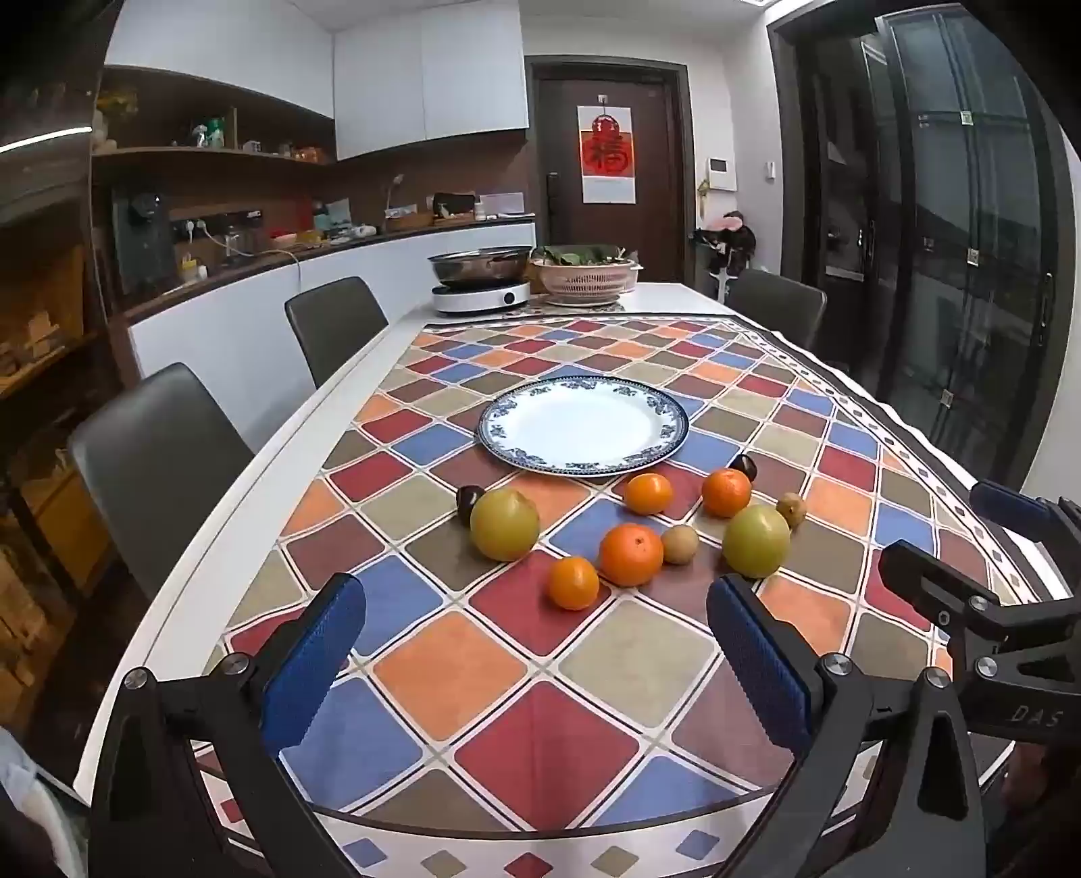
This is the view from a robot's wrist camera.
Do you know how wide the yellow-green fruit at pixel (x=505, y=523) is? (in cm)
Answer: Roughly 4.6 centimeters.
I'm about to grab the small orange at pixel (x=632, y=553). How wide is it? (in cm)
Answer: Roughly 4.0 centimeters.
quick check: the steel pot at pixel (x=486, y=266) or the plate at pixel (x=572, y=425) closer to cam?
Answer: The plate.
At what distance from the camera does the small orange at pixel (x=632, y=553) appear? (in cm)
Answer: Roughly 24.3 centimeters.
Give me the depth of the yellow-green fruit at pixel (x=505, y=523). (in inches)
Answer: Roughly 10.4 inches.
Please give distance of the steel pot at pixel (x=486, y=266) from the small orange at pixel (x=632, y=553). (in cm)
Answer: Roughly 82.5 centimeters.
